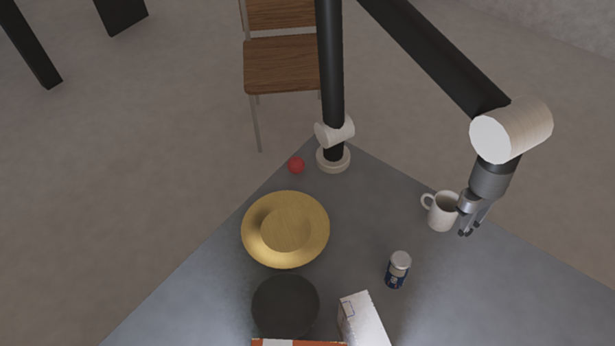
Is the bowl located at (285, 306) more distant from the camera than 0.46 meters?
yes
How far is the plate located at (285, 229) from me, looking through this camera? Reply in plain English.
Estimated at 1.26 meters.
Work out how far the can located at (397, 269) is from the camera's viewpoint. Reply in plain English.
1.05 meters or so.
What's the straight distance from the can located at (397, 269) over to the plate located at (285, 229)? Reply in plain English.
Best guess: 0.36 meters.
